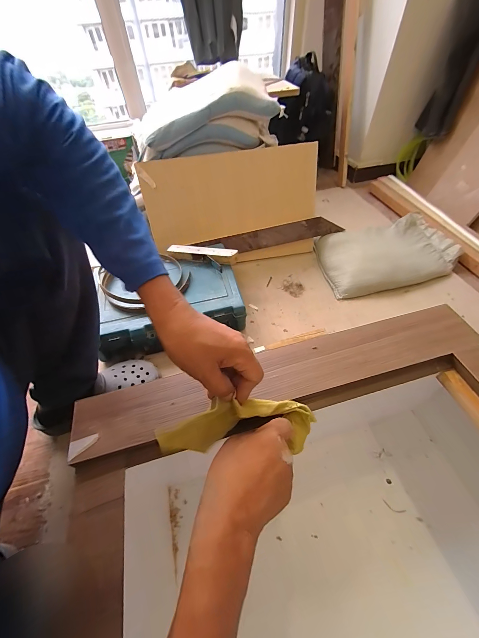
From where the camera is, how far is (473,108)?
938 millimetres

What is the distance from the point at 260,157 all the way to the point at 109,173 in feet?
2.10

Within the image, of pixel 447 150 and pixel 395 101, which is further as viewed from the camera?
pixel 395 101

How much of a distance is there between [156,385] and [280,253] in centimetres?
69.4

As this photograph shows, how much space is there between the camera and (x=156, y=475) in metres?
0.52

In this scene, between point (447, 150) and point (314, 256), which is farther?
point (447, 150)

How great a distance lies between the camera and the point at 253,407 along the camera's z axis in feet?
1.06

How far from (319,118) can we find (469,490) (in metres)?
1.40

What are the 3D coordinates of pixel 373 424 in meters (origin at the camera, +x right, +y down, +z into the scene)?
(0.287, 0.225, 0.556)

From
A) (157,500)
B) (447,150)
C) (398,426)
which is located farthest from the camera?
(447,150)

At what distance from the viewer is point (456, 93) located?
992 millimetres

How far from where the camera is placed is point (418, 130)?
1165mm

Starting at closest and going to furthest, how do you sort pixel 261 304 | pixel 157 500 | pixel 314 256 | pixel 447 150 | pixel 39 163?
pixel 39 163
pixel 157 500
pixel 261 304
pixel 314 256
pixel 447 150

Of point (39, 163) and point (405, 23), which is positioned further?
point (405, 23)

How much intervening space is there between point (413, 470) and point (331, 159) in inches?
56.87

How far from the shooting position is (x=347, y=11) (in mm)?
1025

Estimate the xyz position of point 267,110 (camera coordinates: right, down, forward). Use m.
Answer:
(0.079, -0.583, 0.727)

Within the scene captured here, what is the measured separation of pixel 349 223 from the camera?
0.95 meters

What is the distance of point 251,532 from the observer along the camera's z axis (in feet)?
0.80

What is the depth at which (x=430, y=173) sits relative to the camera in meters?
1.13

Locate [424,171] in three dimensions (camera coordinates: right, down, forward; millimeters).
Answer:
(817, -654, 1153)

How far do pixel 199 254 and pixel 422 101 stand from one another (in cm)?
123.8

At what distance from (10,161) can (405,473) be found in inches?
29.36
